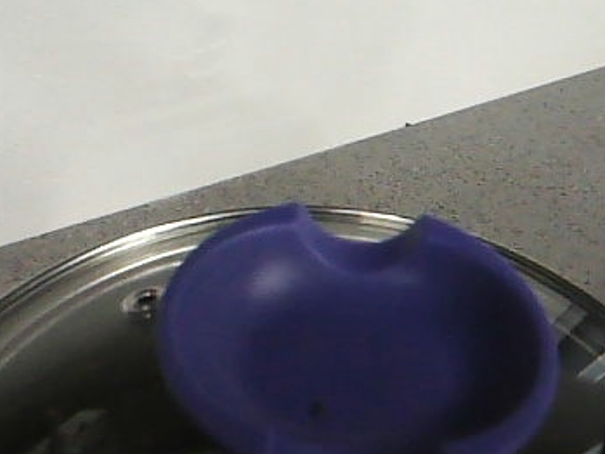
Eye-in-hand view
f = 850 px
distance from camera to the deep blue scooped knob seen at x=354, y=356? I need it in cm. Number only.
13.6
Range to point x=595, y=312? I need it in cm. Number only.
20.8
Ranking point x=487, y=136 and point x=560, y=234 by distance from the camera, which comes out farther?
point x=487, y=136
